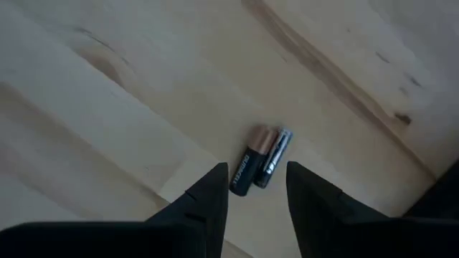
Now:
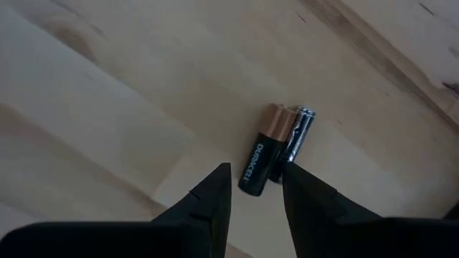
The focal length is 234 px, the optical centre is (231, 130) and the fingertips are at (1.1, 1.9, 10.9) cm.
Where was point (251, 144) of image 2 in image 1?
[240, 155]
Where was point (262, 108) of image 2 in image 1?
[249, 127]
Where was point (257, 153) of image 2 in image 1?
[244, 162]
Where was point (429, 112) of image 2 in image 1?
[385, 137]
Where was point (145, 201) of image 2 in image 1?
[151, 196]
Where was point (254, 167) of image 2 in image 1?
[241, 173]
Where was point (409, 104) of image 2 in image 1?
[368, 130]
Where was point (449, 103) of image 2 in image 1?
[400, 130]
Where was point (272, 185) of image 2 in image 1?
[255, 188]
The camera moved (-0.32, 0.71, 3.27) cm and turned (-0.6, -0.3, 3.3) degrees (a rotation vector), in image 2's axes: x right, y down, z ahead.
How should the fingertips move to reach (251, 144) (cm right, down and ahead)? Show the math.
In image 1: (240, 155)
Lens distortion: small
With the camera's turn undone = (240, 155) rotated by (0.6, 0.3, -3.3) degrees = (243, 152)
Shift in x = 243 - 251 = -8 px, too small to triangulate
Depth by eye ≈ 13.1 cm
Right of the camera = (x - centre x) * depth / focal length = (251 - 231) * 13.1 / 234 = 1.1 cm
Down from the camera = (y - centre y) * depth / focal length = (144 - 130) * 13.1 / 234 = 0.8 cm
Offset = (right, down, depth) - fingertips = (1.1, 0.8, 13.1) - (1.1, 1.9, 10.9) = (0.0, -1.1, 2.2) cm
Between the fingers? no
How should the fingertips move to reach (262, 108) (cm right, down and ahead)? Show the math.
In image 1: (249, 127)
Lens distortion: small
With the camera's turn undone = (249, 127) rotated by (0.6, 0.3, -3.3) degrees = (250, 123)
Shift in y = 123 - 108 = 15 px
Pixels from centre = 123 - 130 = -7 px
Depth = (focal length * move down - pixels from centre * move ahead) / shift = (234 * 0.71 - (-7) * 3.27) / 15 = (166.14 - (-22.89)) / 15 = 189.03 / 15 = 12.6 cm
Right of the camera = (x - centre x) * depth / focal length = (262 - 231) * 12.6 / 234 = 1.7 cm
Down from the camera = (y - centre y) * depth / focal length = (108 - 130) * 12.6 / 234 = -1.2 cm
Offset = (right, down, depth) - fingertips = (1.7, -1.2, 12.6) - (1.1, 1.9, 10.9) = (0.6, -3.1, 1.7) cm
Between the fingers? no
